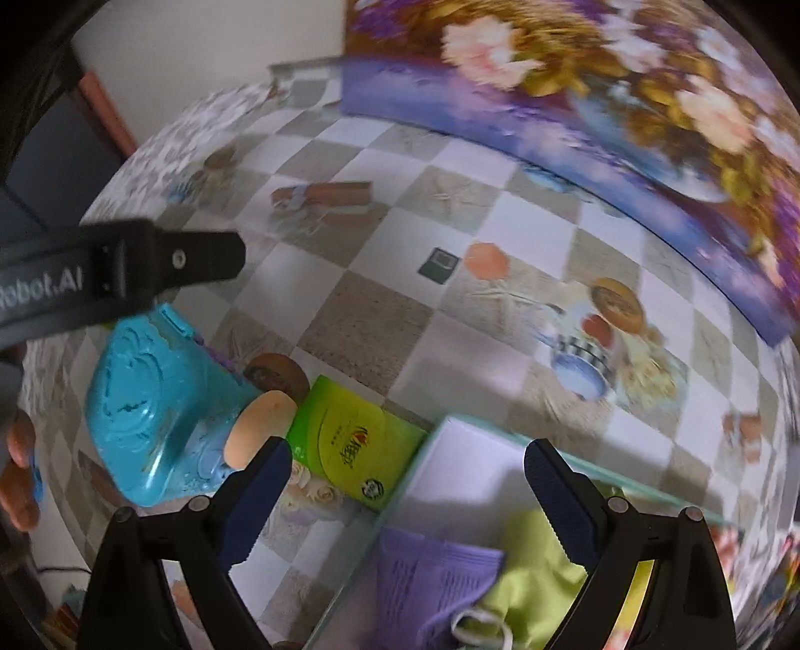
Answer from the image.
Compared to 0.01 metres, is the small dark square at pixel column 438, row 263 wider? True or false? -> True
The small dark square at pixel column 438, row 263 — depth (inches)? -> 7.8 inches.
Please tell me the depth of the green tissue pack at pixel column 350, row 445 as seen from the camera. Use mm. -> 145 millimetres, roughly.
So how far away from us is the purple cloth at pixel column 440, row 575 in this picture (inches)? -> Its depth is about 4.6 inches.
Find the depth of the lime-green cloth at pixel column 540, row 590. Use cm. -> That's 10.5 centimetres.
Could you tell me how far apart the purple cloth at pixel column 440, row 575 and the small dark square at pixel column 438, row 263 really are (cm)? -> Roughly 18.4 centimetres in a straight line.
